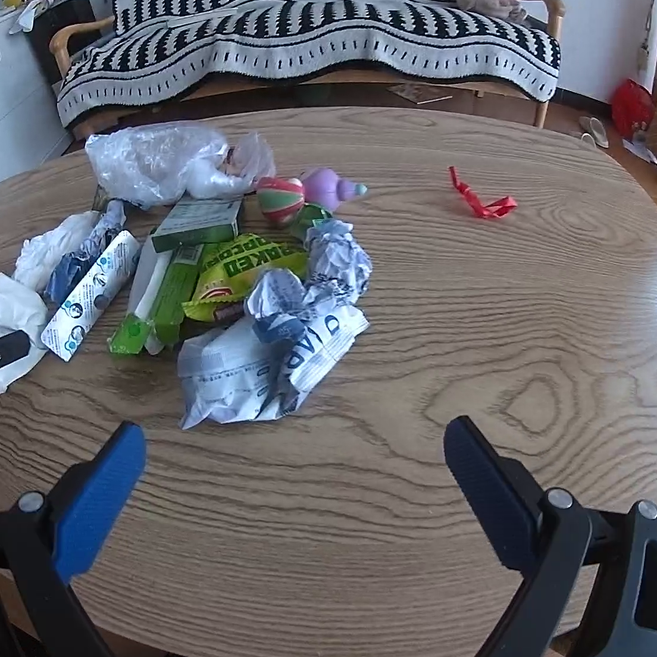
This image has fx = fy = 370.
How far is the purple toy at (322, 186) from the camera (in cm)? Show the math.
Physical size ≈ 3.9 cm
Edges: (300, 176), (348, 199)
Size in the image = sqrt((348 - 300)^2 + (199 - 176)^2) = 53 px
Depth = focal length * physical size / size in the image = 370 * 3.9 / 53 = 27.2 cm
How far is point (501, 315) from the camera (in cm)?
22.1
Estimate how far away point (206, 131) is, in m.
0.288
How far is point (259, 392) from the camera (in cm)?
18.7
